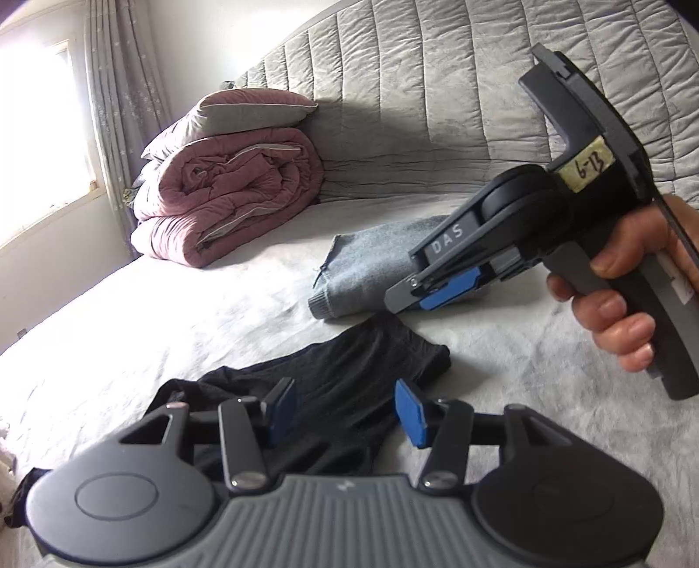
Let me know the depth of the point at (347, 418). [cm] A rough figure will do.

24 centimetres

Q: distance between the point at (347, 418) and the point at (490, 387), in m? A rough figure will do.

0.11 metres

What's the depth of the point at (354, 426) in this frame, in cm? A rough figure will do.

23 centimetres

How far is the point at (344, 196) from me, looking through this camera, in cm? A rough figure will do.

92 centimetres

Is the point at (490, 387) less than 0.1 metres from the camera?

No

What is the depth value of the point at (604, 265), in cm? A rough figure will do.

11 centimetres

